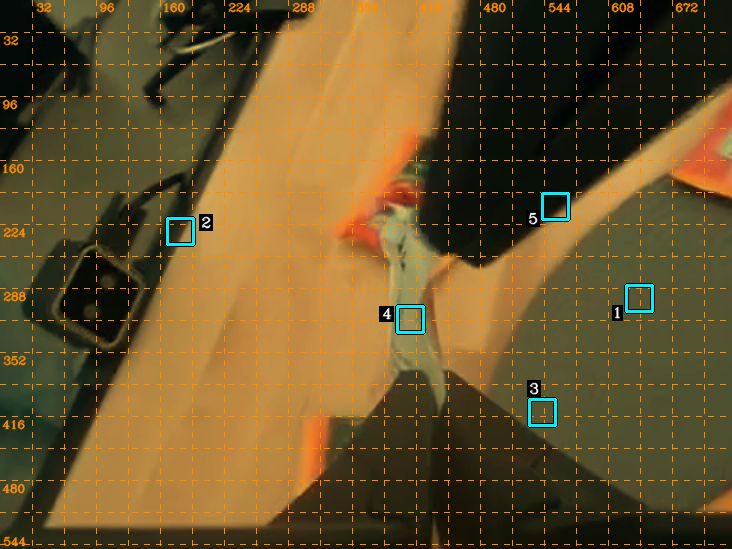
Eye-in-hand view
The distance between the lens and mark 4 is 11cm.
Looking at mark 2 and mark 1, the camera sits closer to mark 1.
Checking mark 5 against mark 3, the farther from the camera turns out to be mark 3.
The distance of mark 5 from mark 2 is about 33cm.
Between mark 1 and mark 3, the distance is 6cm.
